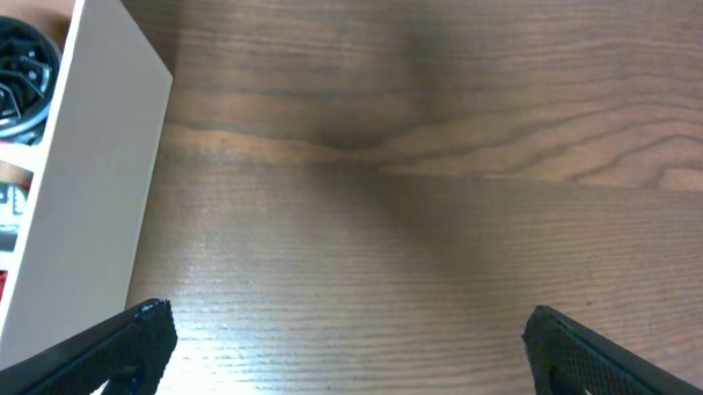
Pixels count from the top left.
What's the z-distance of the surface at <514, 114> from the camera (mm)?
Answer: Approx. 276 millimeters.
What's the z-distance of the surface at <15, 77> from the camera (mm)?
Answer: Approx. 149 millimeters.
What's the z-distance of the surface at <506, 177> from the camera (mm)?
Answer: Approx. 269 millimeters.
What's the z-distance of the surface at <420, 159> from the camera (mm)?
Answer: Approx. 259 millimeters.
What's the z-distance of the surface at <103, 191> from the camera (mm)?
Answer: Approx. 169 millimeters.
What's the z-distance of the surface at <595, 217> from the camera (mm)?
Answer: Approx. 278 millimeters.
